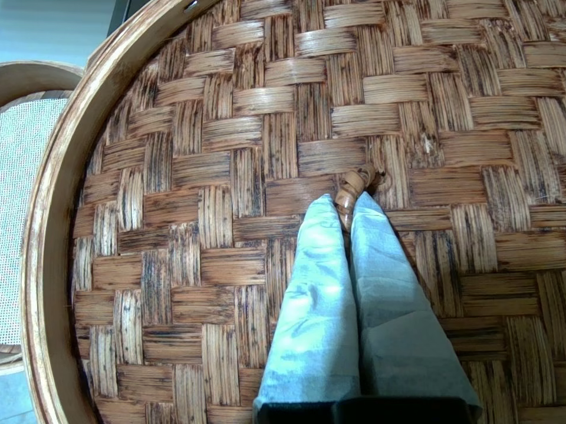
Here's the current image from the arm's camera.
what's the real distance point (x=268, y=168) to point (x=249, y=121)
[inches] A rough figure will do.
1 inch
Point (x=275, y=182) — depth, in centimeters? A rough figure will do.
16 centimeters
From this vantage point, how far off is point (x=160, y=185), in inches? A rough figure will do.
7 inches
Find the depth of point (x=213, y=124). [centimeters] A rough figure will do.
18 centimeters
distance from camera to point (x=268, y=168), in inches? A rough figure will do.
7 inches
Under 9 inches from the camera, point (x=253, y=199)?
yes
